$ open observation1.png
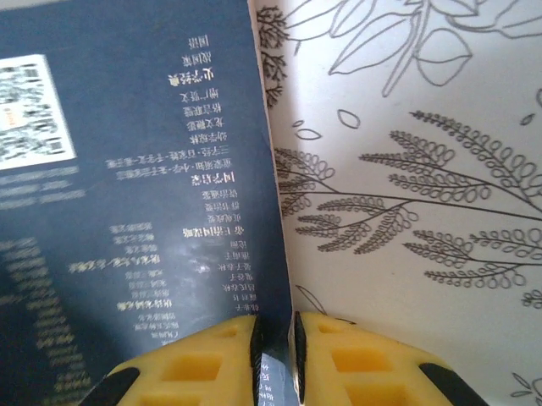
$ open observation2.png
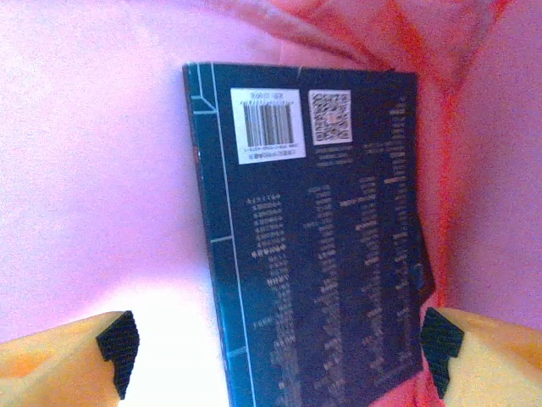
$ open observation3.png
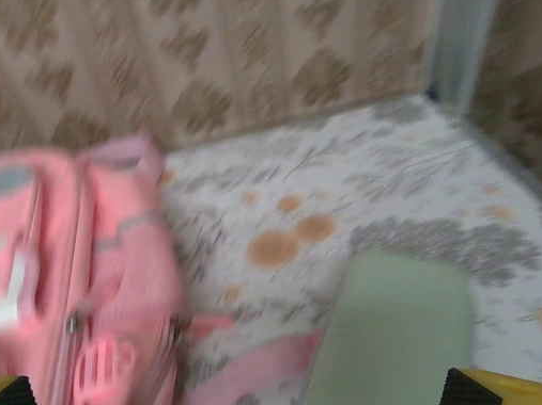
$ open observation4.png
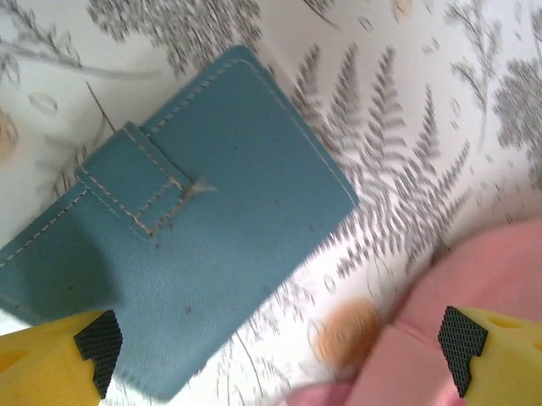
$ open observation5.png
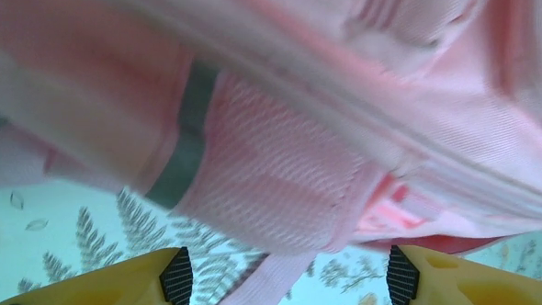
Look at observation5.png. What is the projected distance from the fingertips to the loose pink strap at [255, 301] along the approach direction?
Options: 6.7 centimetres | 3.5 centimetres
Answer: 6.7 centimetres
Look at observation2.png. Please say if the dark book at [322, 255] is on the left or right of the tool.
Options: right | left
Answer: right
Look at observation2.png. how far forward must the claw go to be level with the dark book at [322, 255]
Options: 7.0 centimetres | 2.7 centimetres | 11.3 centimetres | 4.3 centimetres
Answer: 7.0 centimetres
